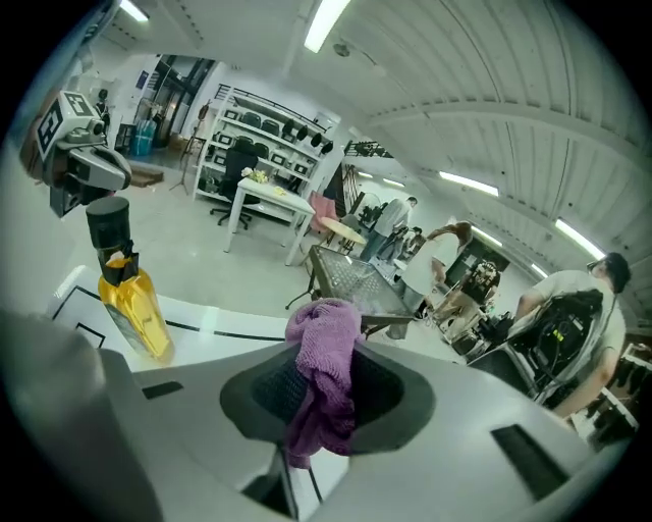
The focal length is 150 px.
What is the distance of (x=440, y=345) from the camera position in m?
2.061

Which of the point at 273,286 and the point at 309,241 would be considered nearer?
the point at 273,286

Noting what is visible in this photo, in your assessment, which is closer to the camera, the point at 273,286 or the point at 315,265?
the point at 315,265

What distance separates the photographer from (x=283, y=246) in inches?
93.17

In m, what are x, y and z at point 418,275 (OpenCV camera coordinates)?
(0.851, 0.125, 1.353)

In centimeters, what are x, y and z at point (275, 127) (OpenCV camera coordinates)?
(-92.9, -232.3, 205.7)

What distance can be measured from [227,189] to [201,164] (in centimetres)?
99.3

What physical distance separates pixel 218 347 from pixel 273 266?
5.643 feet

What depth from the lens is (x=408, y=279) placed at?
1427mm

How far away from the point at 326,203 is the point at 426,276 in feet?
9.056

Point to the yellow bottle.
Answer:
[131,306]

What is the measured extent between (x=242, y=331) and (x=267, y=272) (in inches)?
61.42

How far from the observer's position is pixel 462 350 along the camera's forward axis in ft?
6.664

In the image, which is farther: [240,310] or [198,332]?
[240,310]

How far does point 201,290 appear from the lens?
3.525ft

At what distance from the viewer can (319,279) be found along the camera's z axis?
85.2 centimetres

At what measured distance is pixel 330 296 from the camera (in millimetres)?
717

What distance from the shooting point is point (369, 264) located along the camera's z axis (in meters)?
1.363
